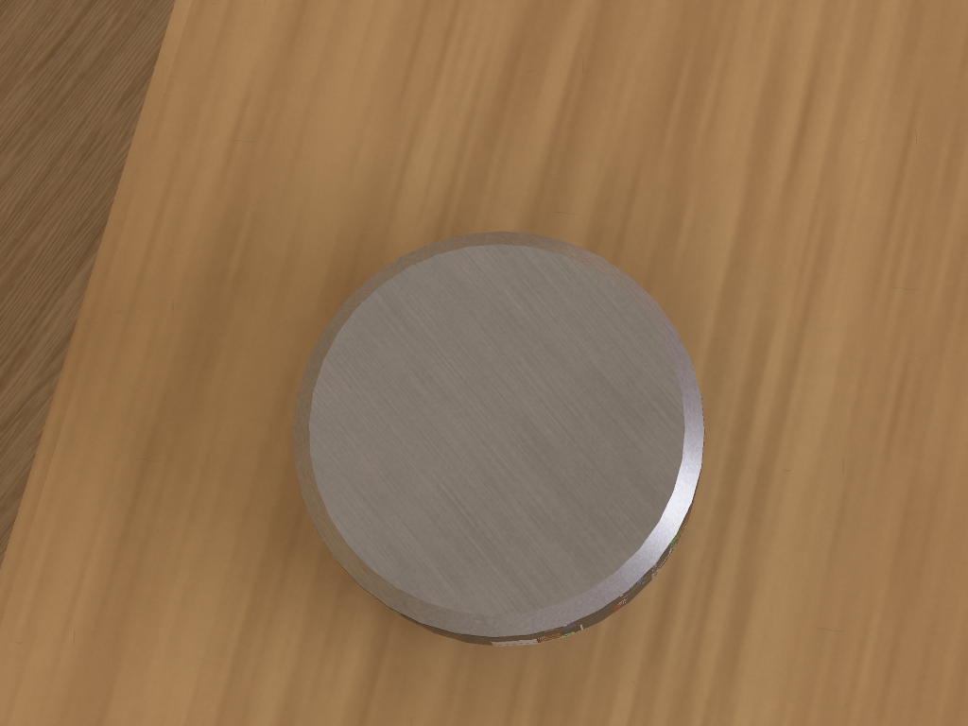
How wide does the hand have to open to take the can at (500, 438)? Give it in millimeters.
85

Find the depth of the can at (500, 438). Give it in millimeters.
381

